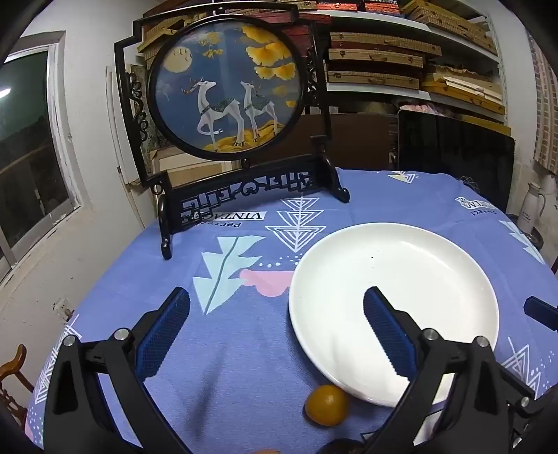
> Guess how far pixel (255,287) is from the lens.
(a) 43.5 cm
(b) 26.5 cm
b
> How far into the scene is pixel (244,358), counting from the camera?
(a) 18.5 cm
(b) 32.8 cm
a
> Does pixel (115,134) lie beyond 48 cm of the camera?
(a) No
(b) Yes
b
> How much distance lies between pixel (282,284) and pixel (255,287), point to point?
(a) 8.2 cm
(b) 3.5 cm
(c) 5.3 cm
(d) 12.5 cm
b
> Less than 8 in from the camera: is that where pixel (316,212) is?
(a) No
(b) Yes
a
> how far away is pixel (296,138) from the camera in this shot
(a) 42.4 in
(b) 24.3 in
a
